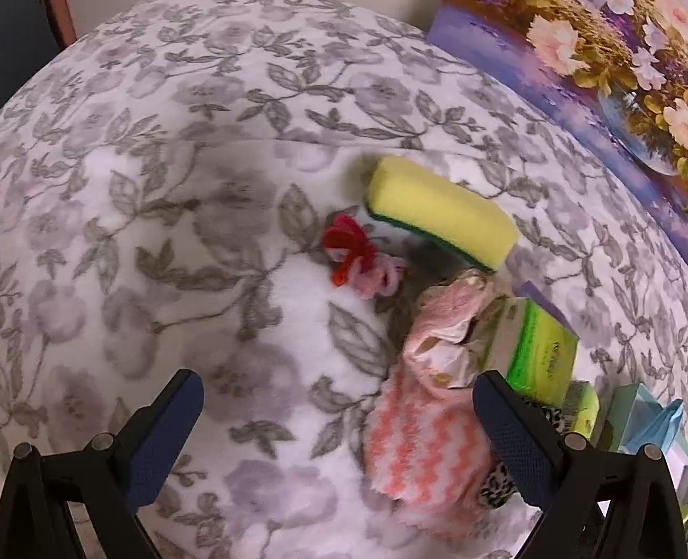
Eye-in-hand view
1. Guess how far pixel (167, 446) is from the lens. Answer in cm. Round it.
7 cm
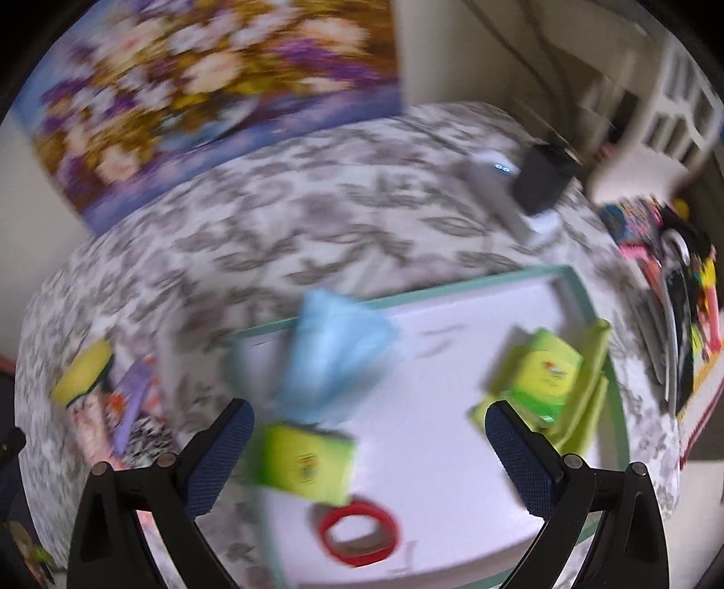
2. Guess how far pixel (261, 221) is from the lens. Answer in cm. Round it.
27 cm
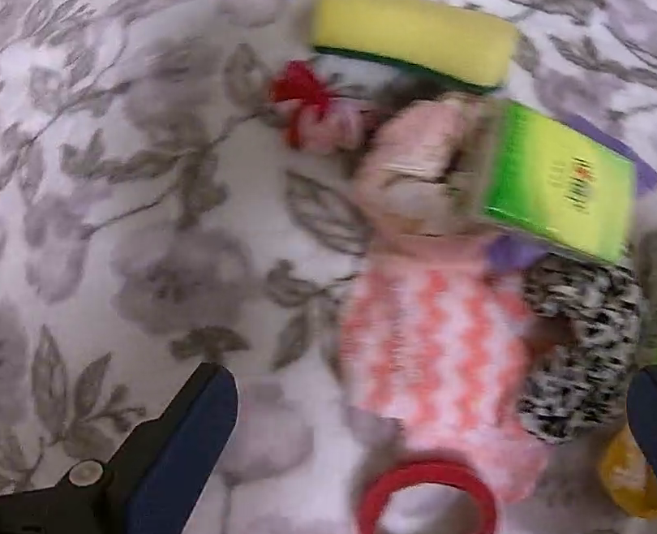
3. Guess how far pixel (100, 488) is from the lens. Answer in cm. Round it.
7 cm
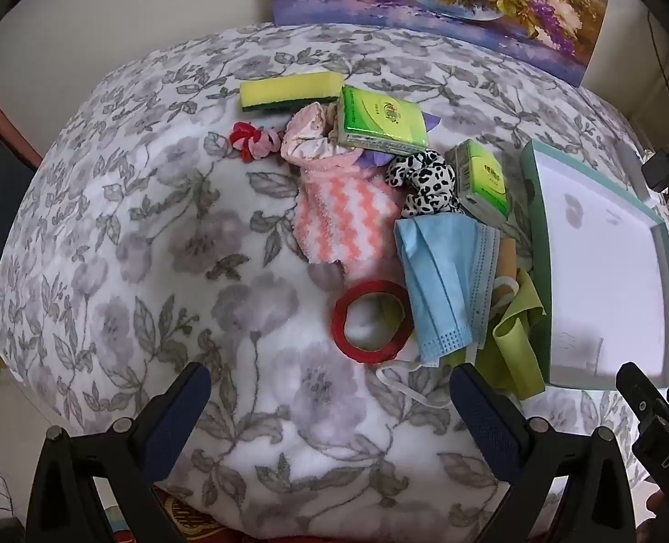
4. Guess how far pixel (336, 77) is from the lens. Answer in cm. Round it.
21 cm
